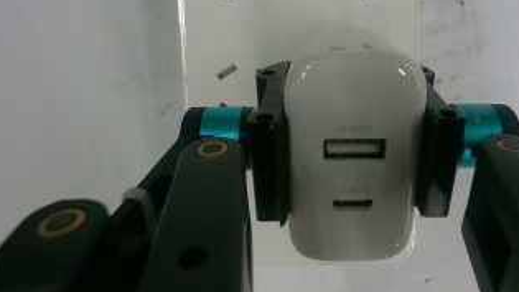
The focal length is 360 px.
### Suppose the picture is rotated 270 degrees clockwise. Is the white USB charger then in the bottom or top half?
top

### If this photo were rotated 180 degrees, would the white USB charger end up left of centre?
yes

